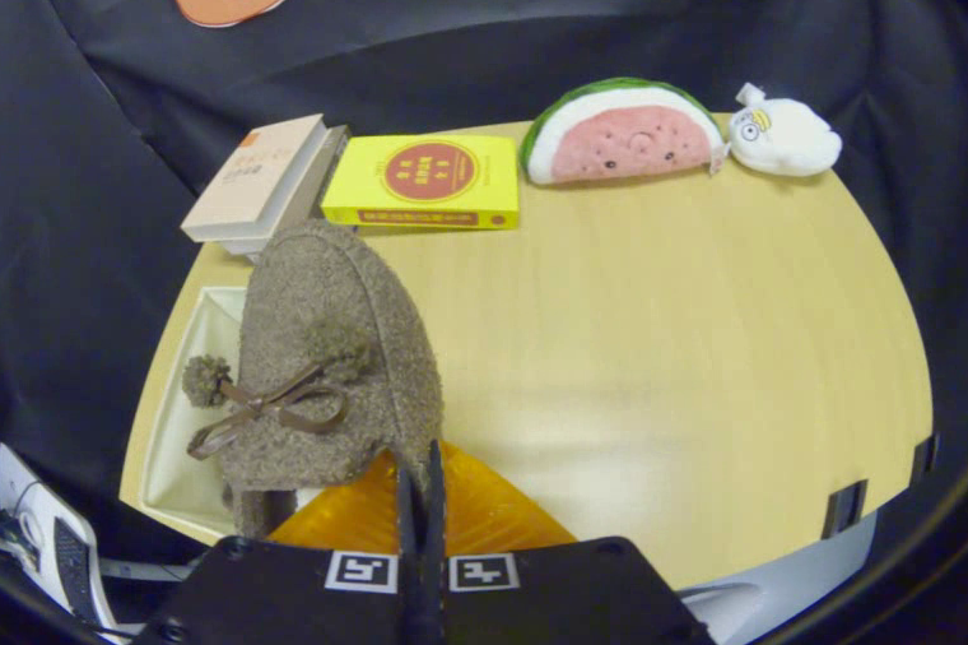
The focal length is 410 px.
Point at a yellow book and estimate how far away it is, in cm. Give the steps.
Pixel: (427, 180)
Edges: (332, 178), (518, 183)
Size in pixels = √((518 - 332)² + (183 - 178)²) = 186 px
Real size ≈ 26.4 cm
Depth = focal length · real size / size in pixels = 410 · 26.4 / 186 = 58.2 cm
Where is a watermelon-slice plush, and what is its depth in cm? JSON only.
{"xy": [619, 131], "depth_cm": 48.3}
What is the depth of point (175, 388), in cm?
32.6
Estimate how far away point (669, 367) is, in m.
0.37
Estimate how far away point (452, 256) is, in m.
0.54
